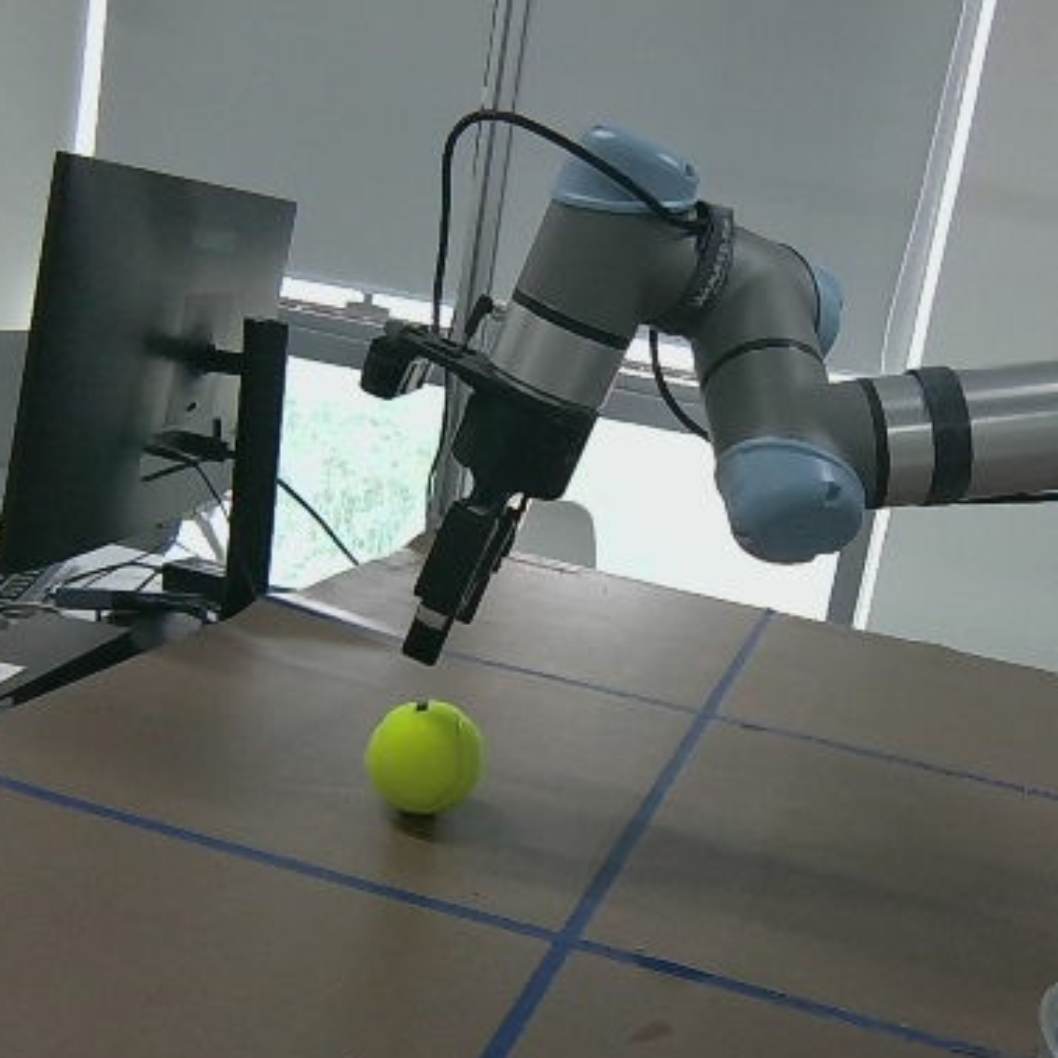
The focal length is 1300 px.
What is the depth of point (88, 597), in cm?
122.5
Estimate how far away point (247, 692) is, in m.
0.916
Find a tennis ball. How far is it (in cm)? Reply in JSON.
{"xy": [426, 751], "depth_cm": 75.5}
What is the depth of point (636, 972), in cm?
65.2
